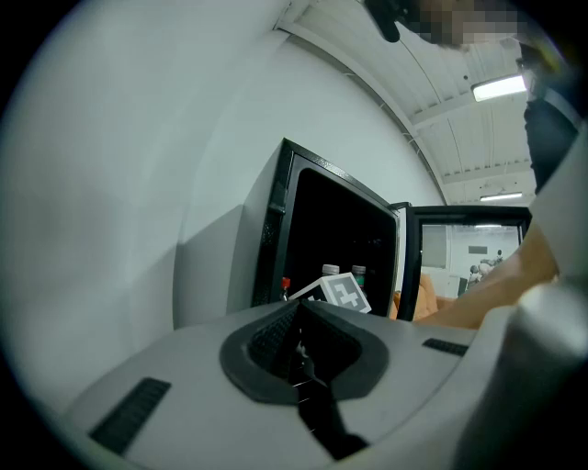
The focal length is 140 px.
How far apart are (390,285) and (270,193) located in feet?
1.275

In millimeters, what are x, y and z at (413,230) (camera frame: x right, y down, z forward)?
(303, -7, 297)

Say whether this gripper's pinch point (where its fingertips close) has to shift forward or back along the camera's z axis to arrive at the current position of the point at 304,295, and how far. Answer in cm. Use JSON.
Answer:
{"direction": "forward", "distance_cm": 6.3}

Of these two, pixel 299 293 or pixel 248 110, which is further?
pixel 248 110

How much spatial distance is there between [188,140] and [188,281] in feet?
1.524

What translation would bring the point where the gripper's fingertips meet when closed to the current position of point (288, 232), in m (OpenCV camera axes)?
(-0.019, -0.055, 0.062)

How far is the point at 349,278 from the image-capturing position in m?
0.187

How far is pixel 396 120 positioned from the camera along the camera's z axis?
1.346 metres

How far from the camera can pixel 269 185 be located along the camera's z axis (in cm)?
17.3

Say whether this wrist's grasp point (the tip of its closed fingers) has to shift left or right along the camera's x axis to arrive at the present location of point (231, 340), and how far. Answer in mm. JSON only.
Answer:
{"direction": "left", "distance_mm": 37}

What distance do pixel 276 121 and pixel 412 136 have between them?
2171 mm

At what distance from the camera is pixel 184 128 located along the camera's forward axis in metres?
0.320

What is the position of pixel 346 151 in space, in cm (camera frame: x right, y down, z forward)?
(31.3, -51.2, 76.8)

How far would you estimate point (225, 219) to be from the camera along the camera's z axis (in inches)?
17.81

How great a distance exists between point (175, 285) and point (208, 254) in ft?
0.469

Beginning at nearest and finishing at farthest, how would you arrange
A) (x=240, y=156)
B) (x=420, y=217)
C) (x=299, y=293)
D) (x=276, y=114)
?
(x=299, y=293), (x=420, y=217), (x=240, y=156), (x=276, y=114)

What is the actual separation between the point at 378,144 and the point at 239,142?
1154 millimetres

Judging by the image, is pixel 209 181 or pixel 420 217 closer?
pixel 420 217

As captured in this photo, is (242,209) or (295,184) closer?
(295,184)

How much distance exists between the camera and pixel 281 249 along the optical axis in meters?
0.166

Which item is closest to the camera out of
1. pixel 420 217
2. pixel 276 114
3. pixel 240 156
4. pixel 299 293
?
pixel 299 293

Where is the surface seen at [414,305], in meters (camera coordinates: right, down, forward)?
(0.307, 0.187, 0.273)

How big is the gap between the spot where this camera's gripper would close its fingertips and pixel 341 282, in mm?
83

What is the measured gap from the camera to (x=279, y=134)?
0.555 m

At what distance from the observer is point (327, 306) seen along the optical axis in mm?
94

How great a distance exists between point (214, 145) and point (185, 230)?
1.064ft

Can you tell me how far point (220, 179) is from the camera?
0.441 metres
